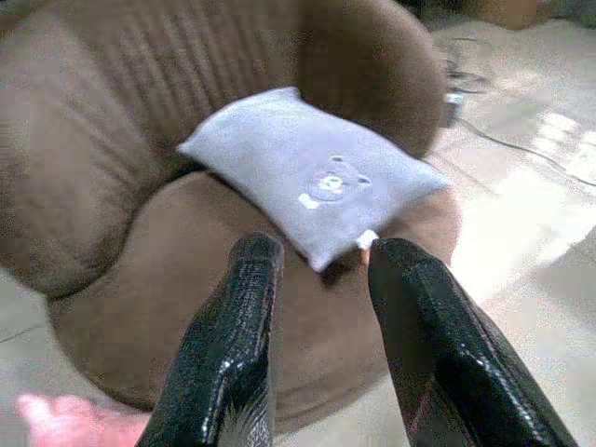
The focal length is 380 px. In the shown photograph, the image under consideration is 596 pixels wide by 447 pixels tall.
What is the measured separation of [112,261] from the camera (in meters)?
0.61

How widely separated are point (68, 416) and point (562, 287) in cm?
108.5

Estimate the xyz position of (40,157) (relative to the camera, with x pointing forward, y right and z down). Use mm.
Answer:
(528, -360, -84)

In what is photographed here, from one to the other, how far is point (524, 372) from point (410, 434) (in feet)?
0.09

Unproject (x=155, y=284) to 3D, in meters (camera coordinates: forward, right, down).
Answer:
(0.559, -0.211, 0.098)

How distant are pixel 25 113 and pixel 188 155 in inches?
10.97

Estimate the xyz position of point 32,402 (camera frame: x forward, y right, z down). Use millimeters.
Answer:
(514, -361, 250)

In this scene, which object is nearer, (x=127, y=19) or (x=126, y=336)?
(x=126, y=336)

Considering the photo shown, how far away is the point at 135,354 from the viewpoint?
49.8cm

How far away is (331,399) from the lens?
1.781ft

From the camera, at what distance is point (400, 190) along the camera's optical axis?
517mm

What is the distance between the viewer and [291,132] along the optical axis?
58.4 centimetres

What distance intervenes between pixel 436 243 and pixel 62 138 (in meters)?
0.60

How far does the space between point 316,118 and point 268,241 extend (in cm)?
56.4

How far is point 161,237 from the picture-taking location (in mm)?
636

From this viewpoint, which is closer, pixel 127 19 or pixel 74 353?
pixel 74 353

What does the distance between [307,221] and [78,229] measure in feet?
1.11

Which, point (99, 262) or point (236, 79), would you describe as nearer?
point (99, 262)

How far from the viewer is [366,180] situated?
0.51 meters

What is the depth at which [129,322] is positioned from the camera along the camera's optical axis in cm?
52.4

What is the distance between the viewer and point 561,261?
3.364ft
